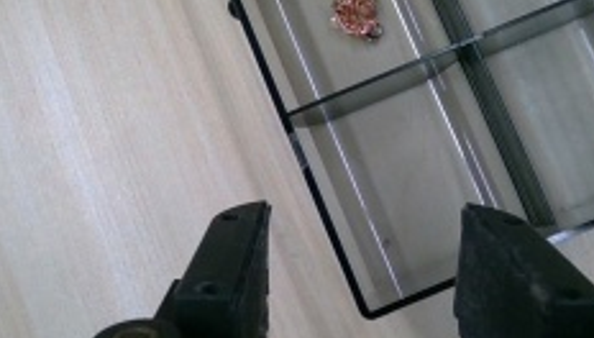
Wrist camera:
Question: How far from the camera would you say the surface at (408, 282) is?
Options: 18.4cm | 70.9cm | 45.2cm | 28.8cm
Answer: 18.4cm

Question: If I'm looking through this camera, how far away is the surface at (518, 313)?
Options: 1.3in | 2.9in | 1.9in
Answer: 2.9in

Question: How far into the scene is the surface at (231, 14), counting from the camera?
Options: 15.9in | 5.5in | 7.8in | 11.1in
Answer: 7.8in

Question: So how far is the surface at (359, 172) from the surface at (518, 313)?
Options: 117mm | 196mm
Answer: 117mm

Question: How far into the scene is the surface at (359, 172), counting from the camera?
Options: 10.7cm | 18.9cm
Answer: 18.9cm

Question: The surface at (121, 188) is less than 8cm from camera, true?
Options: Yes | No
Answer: No

